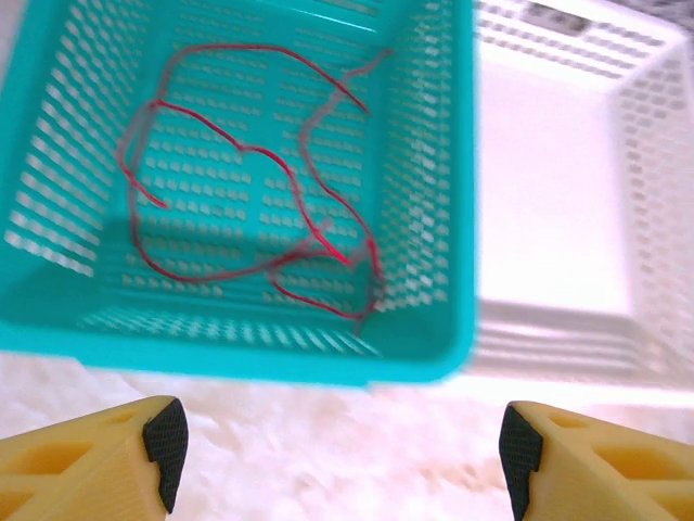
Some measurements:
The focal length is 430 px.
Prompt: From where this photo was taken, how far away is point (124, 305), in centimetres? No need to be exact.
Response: Close to 29 centimetres.

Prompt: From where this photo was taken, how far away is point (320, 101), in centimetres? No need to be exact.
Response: Close to 37 centimetres.

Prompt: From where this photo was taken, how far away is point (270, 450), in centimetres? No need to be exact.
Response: Close to 30 centimetres.

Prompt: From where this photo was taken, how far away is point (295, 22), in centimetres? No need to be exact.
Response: Close to 38 centimetres.

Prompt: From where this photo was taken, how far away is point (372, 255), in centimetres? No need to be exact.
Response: Close to 34 centimetres.

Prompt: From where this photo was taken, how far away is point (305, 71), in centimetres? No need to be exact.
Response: Close to 37 centimetres.

